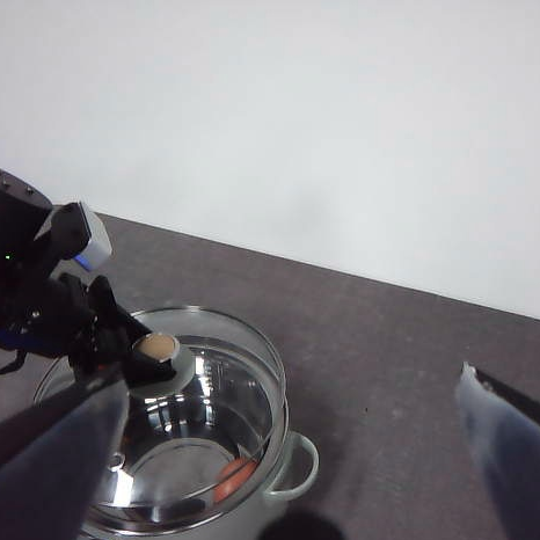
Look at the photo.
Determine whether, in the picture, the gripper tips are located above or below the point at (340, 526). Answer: above
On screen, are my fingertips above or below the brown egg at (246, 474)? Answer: above
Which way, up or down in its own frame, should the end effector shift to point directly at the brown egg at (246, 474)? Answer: down
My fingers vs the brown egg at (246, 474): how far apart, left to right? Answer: left by 45 mm
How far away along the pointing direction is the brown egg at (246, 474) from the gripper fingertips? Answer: around 295 mm
